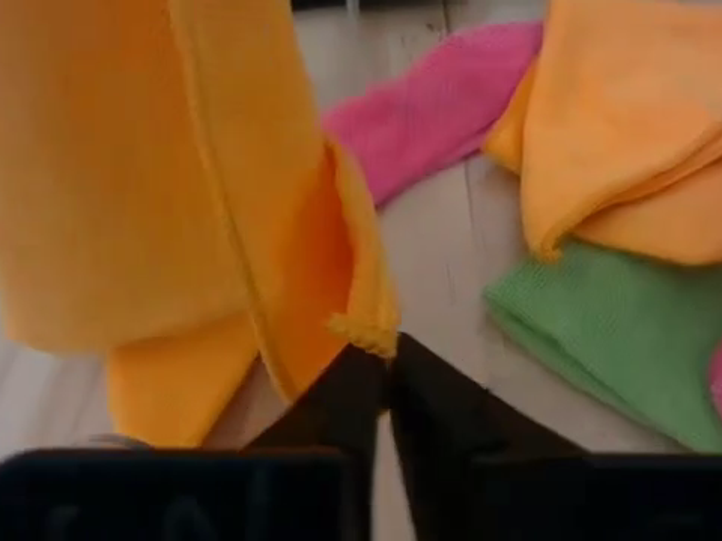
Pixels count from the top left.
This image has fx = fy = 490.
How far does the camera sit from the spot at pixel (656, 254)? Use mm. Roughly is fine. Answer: 201
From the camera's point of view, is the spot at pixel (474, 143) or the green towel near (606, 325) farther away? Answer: spot at pixel (474, 143)
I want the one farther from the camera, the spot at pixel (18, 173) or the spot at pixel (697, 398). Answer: spot at pixel (697, 398)
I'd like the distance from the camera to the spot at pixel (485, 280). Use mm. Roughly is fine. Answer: 253
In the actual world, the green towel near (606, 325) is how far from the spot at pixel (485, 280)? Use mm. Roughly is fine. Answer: 65
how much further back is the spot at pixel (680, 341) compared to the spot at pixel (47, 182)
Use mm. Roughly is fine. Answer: 38
